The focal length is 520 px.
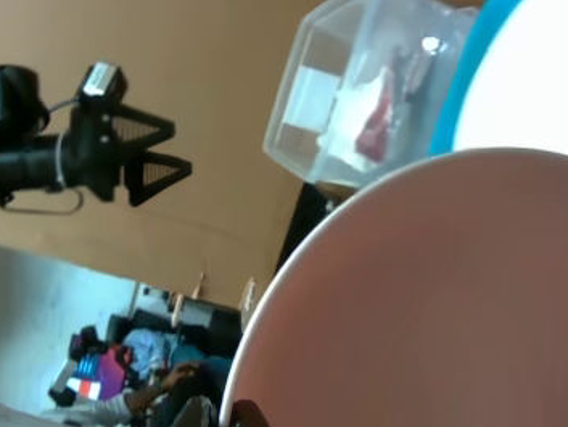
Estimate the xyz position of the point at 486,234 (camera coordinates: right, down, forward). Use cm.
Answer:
(5.1, 0.5, 14.0)

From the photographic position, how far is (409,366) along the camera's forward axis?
0.143 metres

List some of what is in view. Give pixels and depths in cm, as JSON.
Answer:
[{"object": "bowl", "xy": [499, 350], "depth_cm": 14.8}]

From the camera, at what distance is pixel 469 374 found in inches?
5.76

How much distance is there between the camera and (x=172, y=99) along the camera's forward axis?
39.17 inches

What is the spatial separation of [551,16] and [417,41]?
0.523 ft

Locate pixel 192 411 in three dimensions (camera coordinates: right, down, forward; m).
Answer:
(-0.015, 0.033, 0.084)

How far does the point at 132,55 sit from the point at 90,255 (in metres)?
0.402

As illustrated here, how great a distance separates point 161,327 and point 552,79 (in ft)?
13.353

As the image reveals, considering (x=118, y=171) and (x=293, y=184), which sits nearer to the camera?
(x=118, y=171)

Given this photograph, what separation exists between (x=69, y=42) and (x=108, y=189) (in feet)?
1.778

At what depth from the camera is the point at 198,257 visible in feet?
3.524

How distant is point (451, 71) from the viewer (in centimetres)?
49.6

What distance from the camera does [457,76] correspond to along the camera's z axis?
45.2cm

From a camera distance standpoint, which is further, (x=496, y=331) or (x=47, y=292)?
(x=47, y=292)

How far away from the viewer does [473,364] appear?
147 millimetres

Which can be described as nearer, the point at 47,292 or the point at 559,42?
the point at 559,42

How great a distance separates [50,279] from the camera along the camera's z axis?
3820 mm
